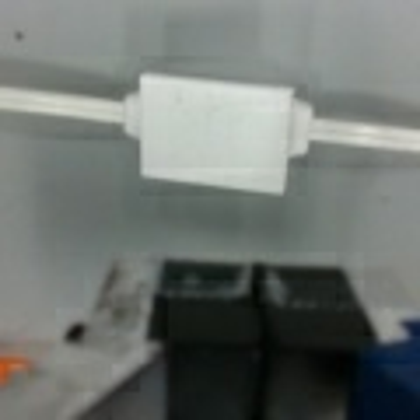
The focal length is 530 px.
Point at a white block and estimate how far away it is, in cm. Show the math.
Position in the image: (222, 134)
Endpoints: (140, 126), (290, 141)
Span in pixels = √((290 − 140)² + (141 − 126)²) = 151 px
Physical span ≈ 4.4 cm
Distance = focal length × physical span ÷ span in pixels = 530 × 4.4 ÷ 151 = 15.4 cm
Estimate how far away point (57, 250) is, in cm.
19.5
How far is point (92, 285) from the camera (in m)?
0.200
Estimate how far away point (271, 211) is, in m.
0.189
